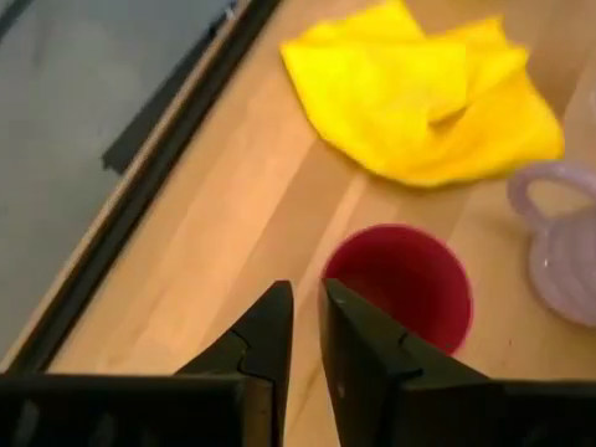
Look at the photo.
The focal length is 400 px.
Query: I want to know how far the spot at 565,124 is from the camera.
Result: About 377 mm from the camera.
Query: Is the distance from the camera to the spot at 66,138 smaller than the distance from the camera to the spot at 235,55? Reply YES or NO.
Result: NO
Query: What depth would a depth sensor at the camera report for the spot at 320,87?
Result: 368 mm.
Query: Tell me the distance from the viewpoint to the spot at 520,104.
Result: Looks like 363 mm.
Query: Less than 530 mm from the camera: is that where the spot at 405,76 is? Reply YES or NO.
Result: YES
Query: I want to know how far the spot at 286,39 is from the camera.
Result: The spot at 286,39 sits about 398 mm away.
